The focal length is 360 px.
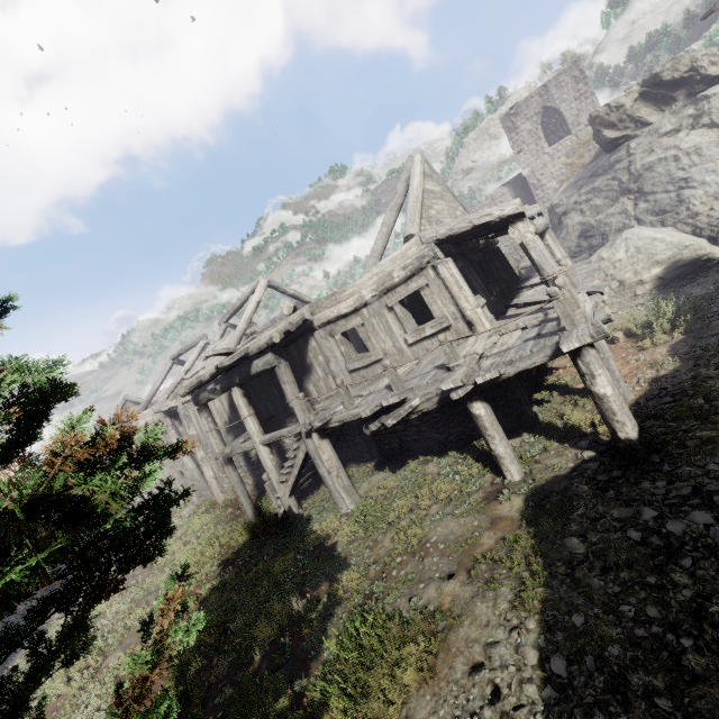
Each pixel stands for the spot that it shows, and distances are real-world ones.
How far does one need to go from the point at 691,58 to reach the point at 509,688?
2022 centimetres

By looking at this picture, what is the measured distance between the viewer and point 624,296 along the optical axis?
13.9 metres

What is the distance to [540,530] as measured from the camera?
5.96 meters

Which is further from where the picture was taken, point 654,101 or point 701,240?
point 654,101

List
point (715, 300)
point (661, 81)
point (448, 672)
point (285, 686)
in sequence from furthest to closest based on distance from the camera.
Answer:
1. point (661, 81)
2. point (715, 300)
3. point (285, 686)
4. point (448, 672)

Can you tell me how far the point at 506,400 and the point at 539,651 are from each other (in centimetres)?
591

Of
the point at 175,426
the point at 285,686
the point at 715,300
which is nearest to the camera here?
the point at 285,686

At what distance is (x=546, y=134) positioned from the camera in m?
32.3

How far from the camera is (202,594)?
1022 cm

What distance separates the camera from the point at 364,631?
5191 mm

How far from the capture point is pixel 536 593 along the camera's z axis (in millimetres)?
5000

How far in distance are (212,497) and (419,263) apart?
16.3m

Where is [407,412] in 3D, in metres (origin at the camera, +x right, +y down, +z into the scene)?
(1.04, 1.17, 7.86)

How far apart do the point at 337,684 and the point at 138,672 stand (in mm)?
4318

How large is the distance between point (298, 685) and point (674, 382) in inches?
362

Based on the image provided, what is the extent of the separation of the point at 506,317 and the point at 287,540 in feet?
30.3

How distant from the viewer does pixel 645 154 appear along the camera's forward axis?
14.5 metres

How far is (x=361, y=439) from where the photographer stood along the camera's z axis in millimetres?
12109

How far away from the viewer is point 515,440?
8953mm

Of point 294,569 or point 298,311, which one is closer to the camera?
point 294,569

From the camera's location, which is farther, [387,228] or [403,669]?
[387,228]

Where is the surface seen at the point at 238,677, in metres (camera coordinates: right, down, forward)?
(-2.19, 5.77, 6.52)

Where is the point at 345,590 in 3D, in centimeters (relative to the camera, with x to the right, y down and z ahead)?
(-28, 461, 718)
